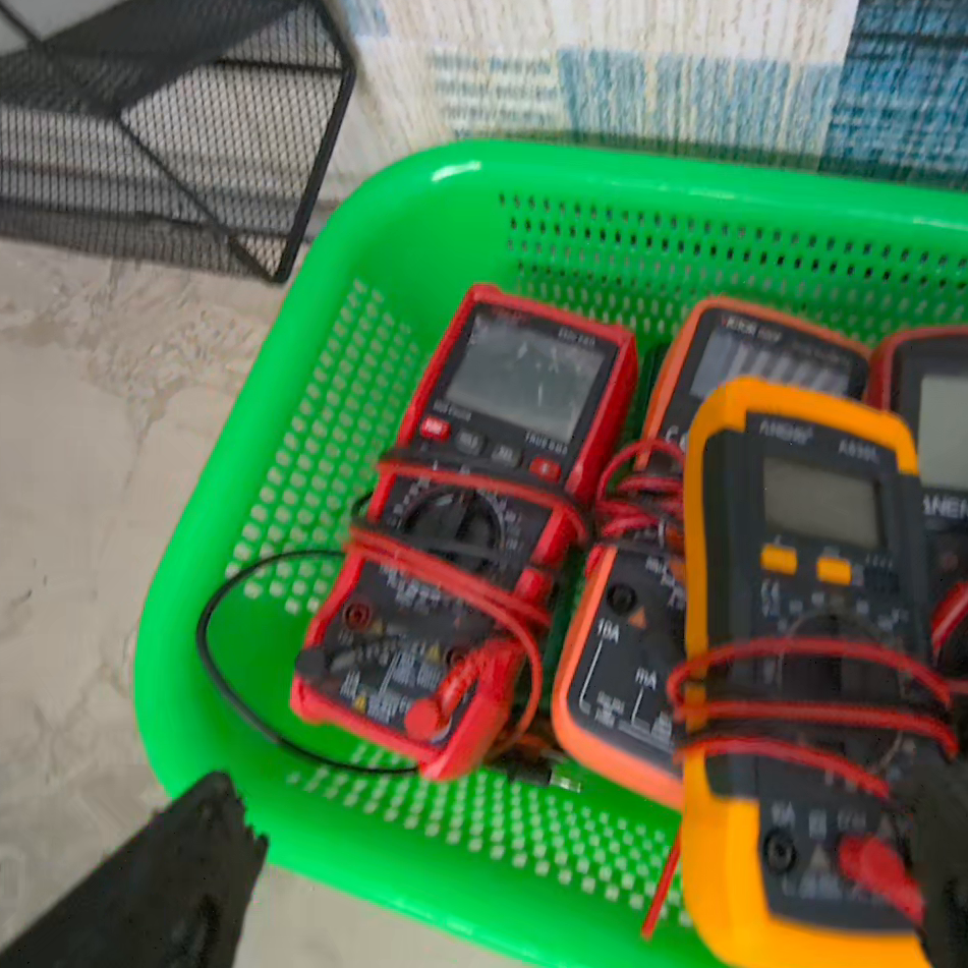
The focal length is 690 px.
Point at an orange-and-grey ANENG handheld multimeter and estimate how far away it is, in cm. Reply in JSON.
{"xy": [807, 695], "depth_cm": 17.3}
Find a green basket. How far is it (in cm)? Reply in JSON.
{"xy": [618, 237], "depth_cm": 31.9}
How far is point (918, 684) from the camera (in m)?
0.18
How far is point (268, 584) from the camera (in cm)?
27.0
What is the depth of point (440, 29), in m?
0.33
